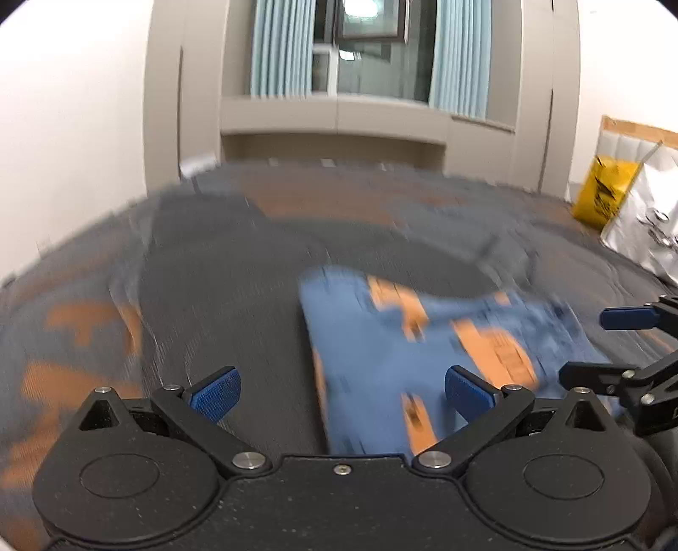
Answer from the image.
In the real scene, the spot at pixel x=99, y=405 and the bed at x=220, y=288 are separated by 26 cm, point to point.
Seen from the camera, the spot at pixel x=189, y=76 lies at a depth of 147 cm.
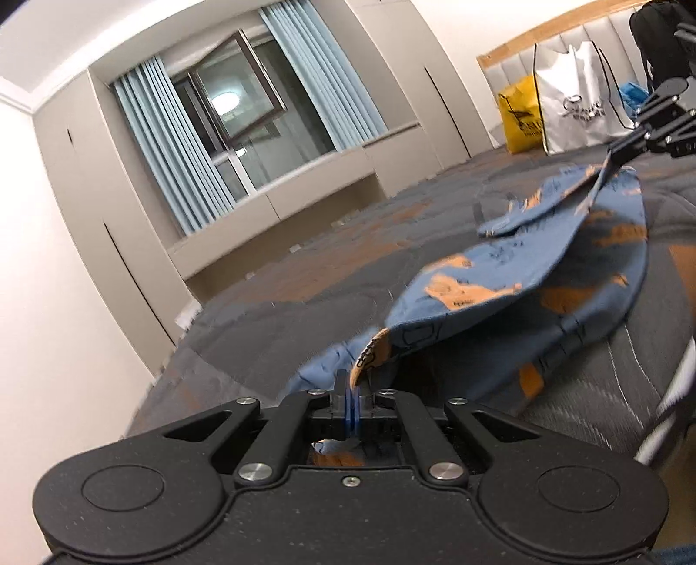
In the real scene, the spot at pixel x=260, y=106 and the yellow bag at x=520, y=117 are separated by 225 cm, point to point.
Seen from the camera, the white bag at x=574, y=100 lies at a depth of 64 cm.
